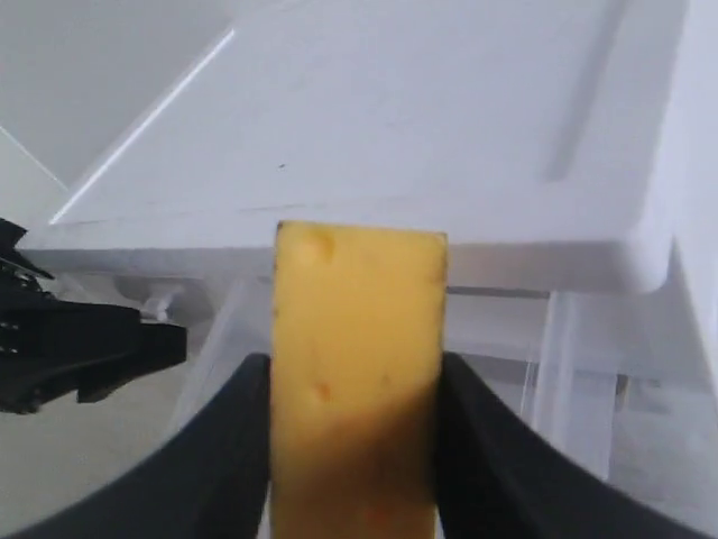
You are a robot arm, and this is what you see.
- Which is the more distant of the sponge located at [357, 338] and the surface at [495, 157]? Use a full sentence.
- Measured from the camera, the farther of the sponge located at [357, 338] and the surface at [495, 157] is the surface at [495, 157].
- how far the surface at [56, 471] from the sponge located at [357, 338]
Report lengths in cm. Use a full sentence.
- The real-world distance between the surface at [56, 471] and the sponge located at [357, 338] is approximately 61.3 centimeters.
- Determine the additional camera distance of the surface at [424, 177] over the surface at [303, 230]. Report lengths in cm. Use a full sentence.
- The depth gap between the surface at [303, 230] and the farther surface at [424, 177] is 7.4 centimeters.
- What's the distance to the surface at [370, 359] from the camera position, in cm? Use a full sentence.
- From where the picture was taken, the surface at [370, 359] is about 10.1 centimeters away.
